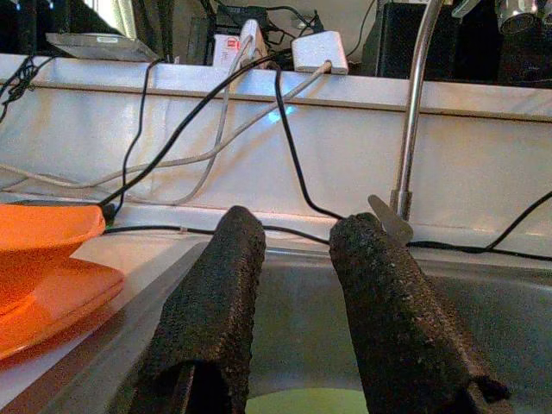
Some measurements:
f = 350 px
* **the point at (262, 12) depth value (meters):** 0.515
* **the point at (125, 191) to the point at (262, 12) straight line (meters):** 0.337
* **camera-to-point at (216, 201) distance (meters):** 0.513
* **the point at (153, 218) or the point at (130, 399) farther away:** point at (153, 218)
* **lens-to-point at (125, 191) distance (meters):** 0.503
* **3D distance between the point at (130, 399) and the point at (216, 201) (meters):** 0.344
